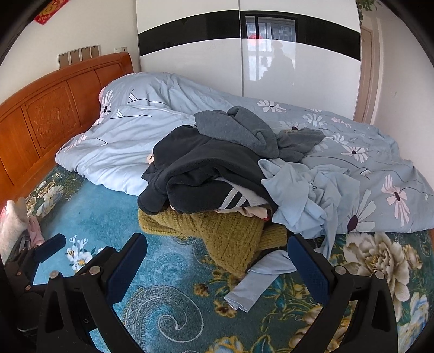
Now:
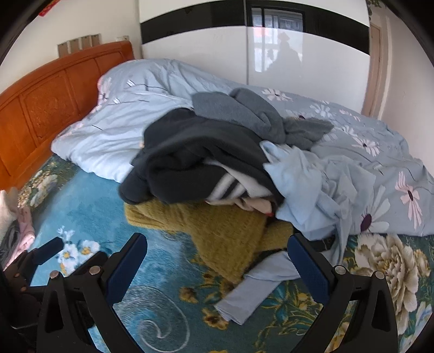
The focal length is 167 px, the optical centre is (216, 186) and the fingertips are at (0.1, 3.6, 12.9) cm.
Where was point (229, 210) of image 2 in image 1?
[233, 217]
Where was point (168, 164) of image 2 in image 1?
[184, 181]
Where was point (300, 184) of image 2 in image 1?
[290, 194]
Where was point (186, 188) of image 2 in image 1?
[200, 200]
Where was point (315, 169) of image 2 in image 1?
[304, 180]
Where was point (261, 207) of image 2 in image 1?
[259, 214]
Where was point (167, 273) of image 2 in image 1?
[181, 272]
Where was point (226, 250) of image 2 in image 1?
[232, 250]
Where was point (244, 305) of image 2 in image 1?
[249, 295]
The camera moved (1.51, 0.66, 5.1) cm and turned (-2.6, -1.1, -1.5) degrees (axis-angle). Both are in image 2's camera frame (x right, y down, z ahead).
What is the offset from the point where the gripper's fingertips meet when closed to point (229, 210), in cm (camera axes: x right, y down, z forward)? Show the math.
Same point in image 1: (233, 217)
Lens distortion: small
With the camera's turn undone = (233, 217) rotated by (2.6, 1.1, 1.5) degrees = (235, 210)
Disparity in x = 235 - 229 = 6 px, too small to triangulate
Depth by eye ~ 21.8 cm
Right of the camera = (x - centre x) * depth / focal length = (229 - 216) * 21.8 / 167 = 1.7 cm
Down from the camera = (y - centre y) * depth / focal length = (210 - 186) * 21.8 / 167 = 3.1 cm
From the fingertips = (right, down, depth) - fingertips = (1.7, 3.1, 21.8) - (0.1, 3.6, 12.9) = (1.6, -0.5, 8.9) cm
If I closed now, would that point be between the fingertips? no
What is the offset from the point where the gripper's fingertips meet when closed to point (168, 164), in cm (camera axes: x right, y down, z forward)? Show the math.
Same point in image 1: (184, 181)
Lens distortion: too large to triangulate
Depth by eye ~ 19.4 cm
Right of the camera = (x - centre x) * depth / focal length = (168 - 216) * 19.4 / 167 = -5.6 cm
Down from the camera = (y - centre y) * depth / focal length = (164 - 186) * 19.4 / 167 = -2.6 cm
From the fingertips = (right, down, depth) - fingertips = (-5.6, -2.6, 19.4) - (0.1, 3.6, 12.9) = (-5.7, -6.2, 6.5) cm
If I closed now, would that point be between the fingertips? no
